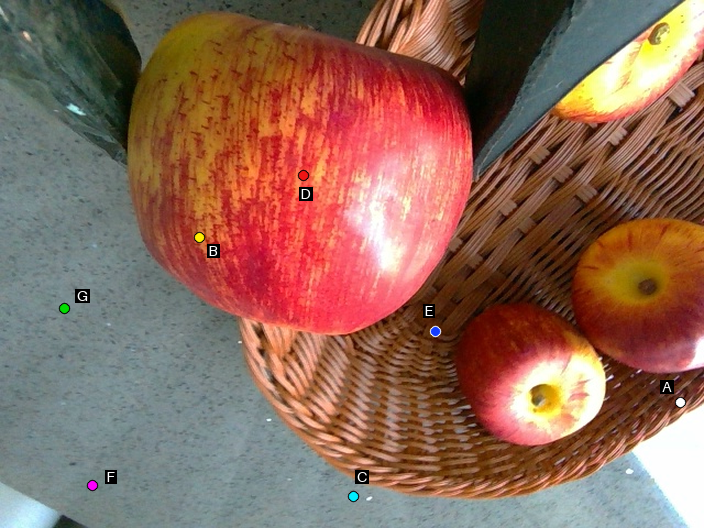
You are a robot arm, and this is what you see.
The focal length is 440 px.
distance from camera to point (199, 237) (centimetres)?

7.2 centimeters.

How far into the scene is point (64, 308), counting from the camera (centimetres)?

28.6 centimeters.

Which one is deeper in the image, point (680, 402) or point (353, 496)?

Point (353, 496).

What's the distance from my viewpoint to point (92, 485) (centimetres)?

35.3 centimeters.

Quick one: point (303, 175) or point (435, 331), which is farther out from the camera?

Point (435, 331).

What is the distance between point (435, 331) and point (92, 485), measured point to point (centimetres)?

30.9 centimeters.

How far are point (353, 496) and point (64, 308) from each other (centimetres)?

25.3 centimeters.

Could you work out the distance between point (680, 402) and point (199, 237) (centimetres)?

25.5 centimeters.

